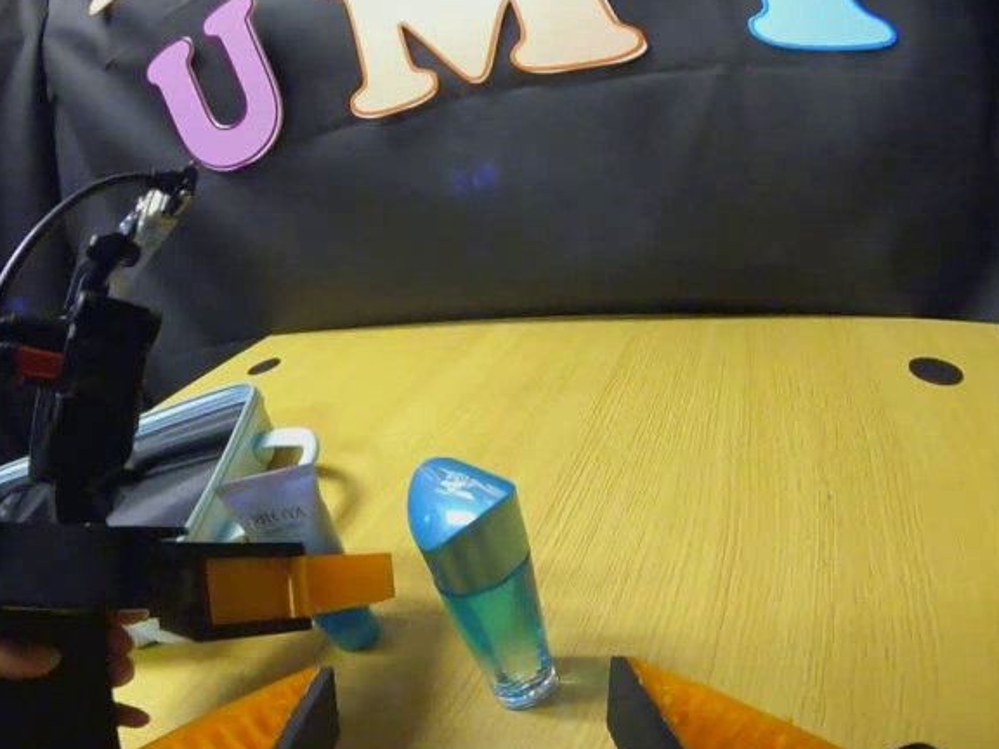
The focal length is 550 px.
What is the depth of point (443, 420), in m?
0.509
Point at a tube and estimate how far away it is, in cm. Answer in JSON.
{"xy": [278, 505], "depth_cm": 24.0}
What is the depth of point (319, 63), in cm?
53.3
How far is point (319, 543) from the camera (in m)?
0.254
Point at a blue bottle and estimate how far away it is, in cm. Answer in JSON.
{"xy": [462, 501], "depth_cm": 17.0}
